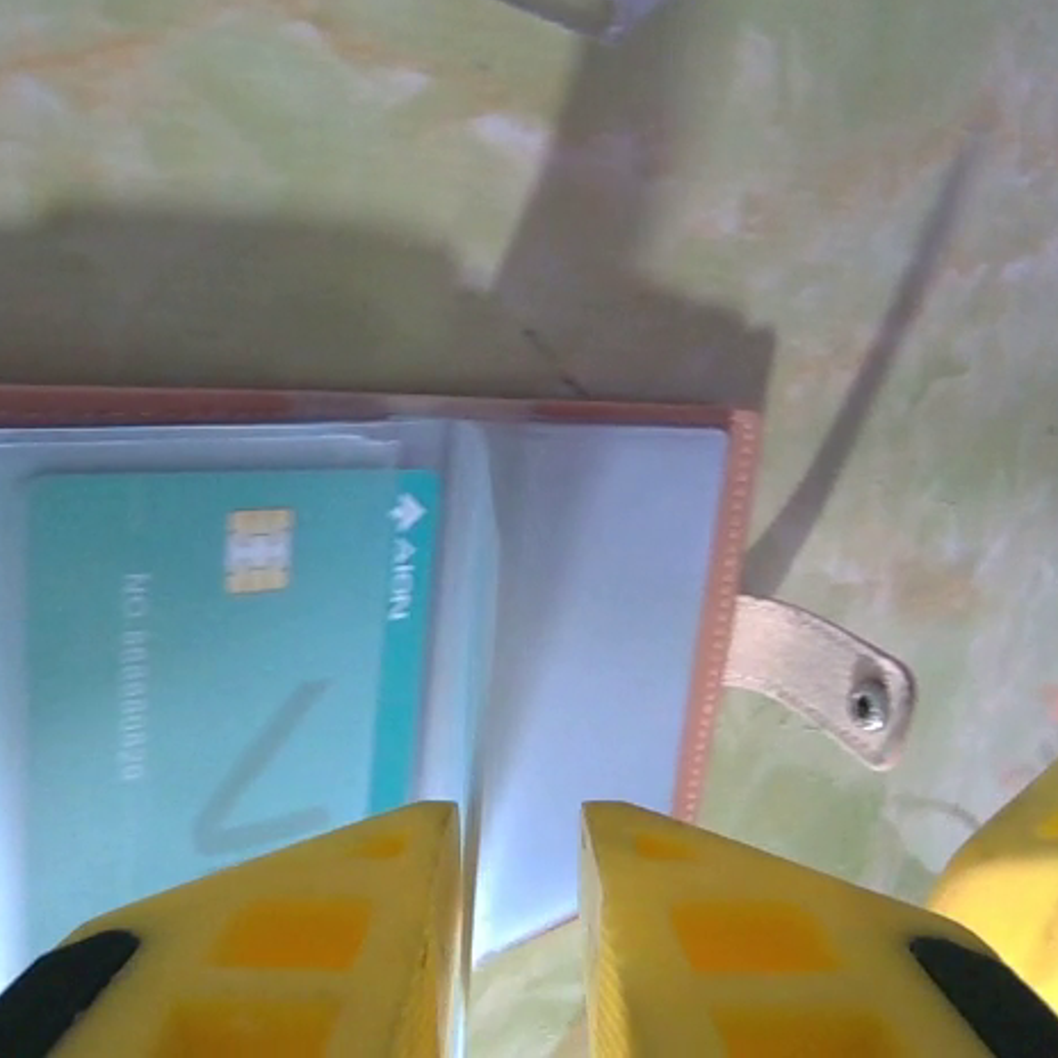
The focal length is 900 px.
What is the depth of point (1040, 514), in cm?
29.9
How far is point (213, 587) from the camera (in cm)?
11.1
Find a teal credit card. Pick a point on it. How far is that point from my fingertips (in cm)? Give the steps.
Where the fingertips would meet: at (518, 790), depth ≈ 9.5 cm
Teal credit card: at (226, 623), depth ≈ 11.3 cm
Ahead = object depth - fingertip depth = 11.3 - 9.5 = 1.8 cm
Right of the fingertips ≈ -3.7 cm
Down from the fingertips ≈ -1.5 cm
Distance = sqrt(ahead^2 + right^2 + down^2) = sqrt(1.8^2 + (-3.7)^2 + (-1.5)^2) = 4.4 cm
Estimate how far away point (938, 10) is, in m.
0.197
